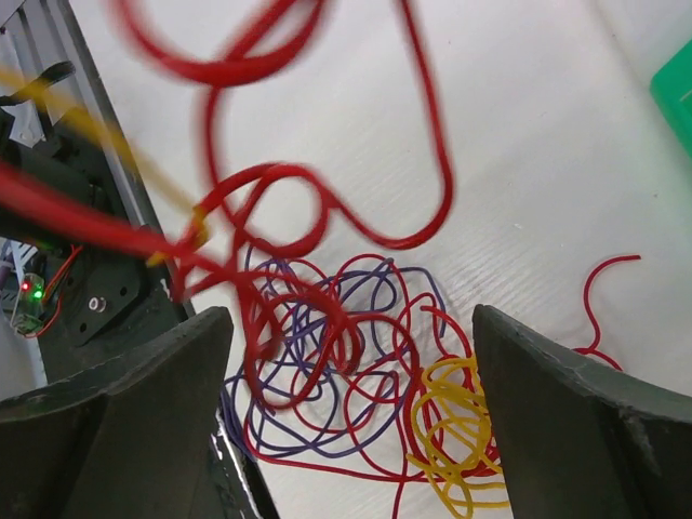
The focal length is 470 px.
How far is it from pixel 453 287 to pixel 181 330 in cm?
13.9

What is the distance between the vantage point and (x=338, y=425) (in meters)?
0.228

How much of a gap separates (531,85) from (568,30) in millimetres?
33

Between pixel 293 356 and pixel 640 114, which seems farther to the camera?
pixel 293 356

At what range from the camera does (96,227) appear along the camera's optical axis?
0.329m

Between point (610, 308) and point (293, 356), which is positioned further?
point (293, 356)

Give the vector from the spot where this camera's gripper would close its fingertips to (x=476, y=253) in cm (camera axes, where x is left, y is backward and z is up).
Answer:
(-6.1, -7.2, 2.0)

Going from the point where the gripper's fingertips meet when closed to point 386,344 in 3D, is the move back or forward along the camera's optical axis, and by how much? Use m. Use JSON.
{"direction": "forward", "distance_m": 0.079}

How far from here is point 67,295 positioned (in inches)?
12.82

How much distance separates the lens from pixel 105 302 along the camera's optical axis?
0.307 metres

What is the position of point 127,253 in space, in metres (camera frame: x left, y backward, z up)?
(0.145, -0.311, 0.004)

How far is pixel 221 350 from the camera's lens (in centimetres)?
13.4

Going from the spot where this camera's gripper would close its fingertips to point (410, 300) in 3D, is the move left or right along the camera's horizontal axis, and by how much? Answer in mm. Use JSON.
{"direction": "right", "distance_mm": 31}

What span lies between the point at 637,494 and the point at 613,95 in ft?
0.668

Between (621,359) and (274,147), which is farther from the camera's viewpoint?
(274,147)

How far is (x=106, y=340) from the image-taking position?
307 millimetres

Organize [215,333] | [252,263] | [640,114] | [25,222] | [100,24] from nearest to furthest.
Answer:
[215,333] → [640,114] → [252,263] → [25,222] → [100,24]

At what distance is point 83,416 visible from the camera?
0.225 ft

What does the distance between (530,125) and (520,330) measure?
0.476ft

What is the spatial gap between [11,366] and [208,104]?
0.795ft

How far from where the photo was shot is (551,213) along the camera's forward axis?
0.692 ft

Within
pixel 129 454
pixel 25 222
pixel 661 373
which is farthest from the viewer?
pixel 25 222

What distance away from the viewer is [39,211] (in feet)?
0.985

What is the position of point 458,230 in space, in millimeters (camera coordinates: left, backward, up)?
(-55, -228, 14)

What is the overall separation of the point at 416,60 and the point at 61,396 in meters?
0.247

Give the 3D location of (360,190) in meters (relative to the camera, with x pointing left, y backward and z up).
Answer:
(-0.008, -0.258, 0.038)

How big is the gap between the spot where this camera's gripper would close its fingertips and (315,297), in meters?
0.101
